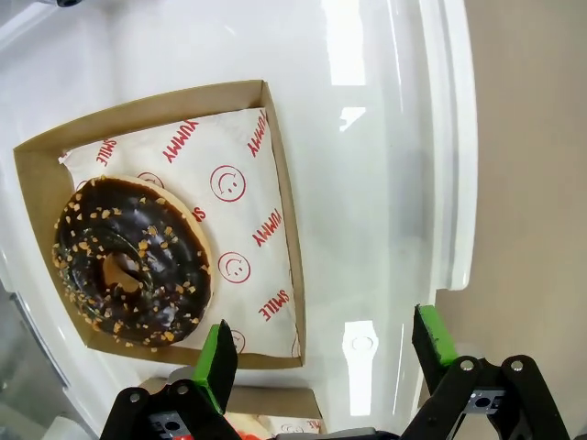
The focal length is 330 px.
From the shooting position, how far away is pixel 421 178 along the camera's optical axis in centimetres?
14.5

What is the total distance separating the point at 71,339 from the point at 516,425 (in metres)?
0.285

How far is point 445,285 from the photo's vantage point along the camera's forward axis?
143mm

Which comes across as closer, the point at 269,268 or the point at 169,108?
the point at 169,108

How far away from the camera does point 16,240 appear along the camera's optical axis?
185mm

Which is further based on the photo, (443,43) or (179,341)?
(179,341)

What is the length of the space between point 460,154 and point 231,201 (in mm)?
106

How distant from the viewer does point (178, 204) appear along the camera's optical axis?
0.488 feet

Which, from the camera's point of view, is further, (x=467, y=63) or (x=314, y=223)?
(x=314, y=223)

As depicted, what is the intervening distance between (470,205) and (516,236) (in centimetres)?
6.1

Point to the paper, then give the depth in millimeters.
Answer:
[230,175], 154 millimeters

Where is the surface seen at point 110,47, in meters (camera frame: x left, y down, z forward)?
(0.091, -0.089, 0.133)

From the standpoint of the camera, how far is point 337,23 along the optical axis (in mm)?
125

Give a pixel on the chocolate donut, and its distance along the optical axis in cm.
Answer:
(131,261), 15.4 cm

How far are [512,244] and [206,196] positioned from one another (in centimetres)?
16.8

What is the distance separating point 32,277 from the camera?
7.67 inches

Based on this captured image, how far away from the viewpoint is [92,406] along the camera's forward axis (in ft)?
0.773

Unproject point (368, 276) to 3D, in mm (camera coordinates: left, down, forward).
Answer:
(-39, 27, 167)

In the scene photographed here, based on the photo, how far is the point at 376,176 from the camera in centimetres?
14.8
